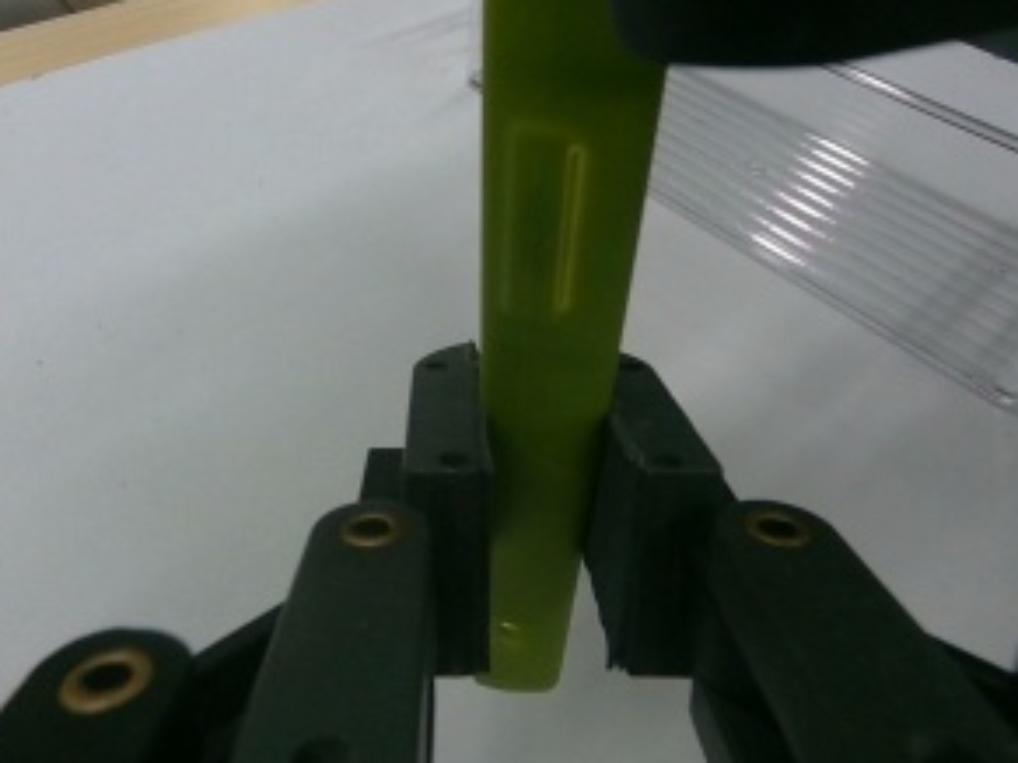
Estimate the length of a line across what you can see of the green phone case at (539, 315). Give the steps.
Physical size ≈ 1.5 cm
Opposite edges: (481, 315), (624, 315)
Size in the image = 624 - 481 = 143 px
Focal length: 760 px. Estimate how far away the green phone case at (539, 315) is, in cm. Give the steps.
Depth = focal length × physical size / size in the image = 760 × 1.5 / 143 = 8.0 cm
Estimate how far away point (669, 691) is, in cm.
17.5
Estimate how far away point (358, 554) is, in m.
0.068
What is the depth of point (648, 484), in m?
0.076
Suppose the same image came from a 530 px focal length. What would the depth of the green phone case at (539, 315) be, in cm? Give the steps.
Depth = focal length × physical size / size in the image = 530 × 1.5 / 143 = 5.6 cm
